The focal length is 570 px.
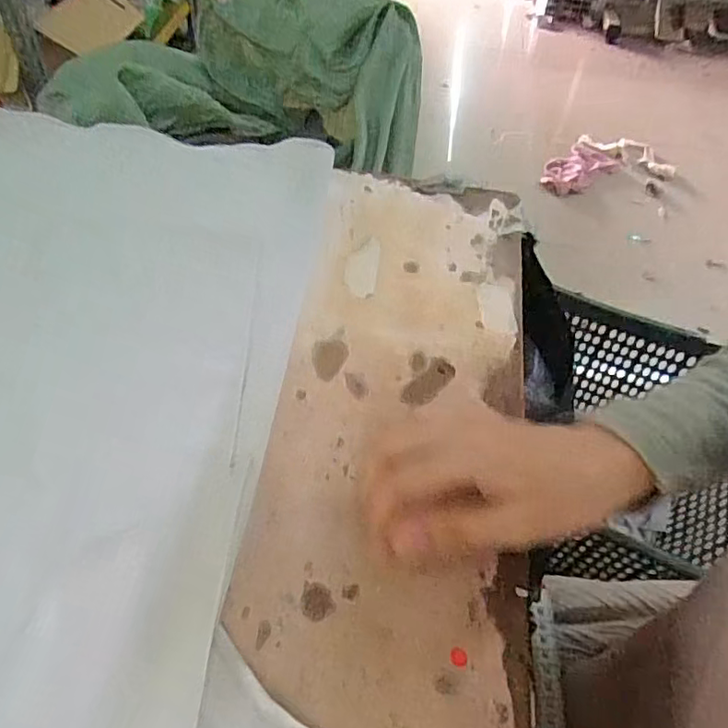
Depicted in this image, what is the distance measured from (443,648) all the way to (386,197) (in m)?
0.333

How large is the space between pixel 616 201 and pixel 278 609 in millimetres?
1709

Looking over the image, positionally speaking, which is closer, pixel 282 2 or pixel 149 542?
pixel 149 542

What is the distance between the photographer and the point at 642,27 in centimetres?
236.4

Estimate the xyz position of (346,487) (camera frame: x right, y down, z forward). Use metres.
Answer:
(-0.009, 0.067, 0.312)

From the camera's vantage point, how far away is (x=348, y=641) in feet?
0.875

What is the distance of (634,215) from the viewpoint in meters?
1.639

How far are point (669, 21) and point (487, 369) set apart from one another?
2.656 metres

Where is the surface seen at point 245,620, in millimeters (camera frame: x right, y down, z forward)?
(-55, 119, 267)

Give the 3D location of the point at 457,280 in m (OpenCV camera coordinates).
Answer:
(0.067, -0.060, 0.414)

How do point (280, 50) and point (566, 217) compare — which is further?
point (566, 217)

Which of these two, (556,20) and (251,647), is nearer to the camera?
(251,647)

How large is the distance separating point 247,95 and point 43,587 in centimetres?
74.8

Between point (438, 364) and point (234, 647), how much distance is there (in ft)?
0.647

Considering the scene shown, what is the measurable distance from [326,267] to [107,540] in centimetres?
22.6

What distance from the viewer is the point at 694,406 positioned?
12.16 inches

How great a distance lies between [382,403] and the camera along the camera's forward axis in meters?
0.345

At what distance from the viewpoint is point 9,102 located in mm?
1302

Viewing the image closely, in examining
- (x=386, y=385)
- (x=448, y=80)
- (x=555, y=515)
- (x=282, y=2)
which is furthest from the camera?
(x=448, y=80)

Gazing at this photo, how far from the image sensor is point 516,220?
458 millimetres

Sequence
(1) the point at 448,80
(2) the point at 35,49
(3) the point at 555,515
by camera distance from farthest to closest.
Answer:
(1) the point at 448,80 > (2) the point at 35,49 > (3) the point at 555,515

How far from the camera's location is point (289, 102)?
89.2 centimetres

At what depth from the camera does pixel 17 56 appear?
122.1 cm
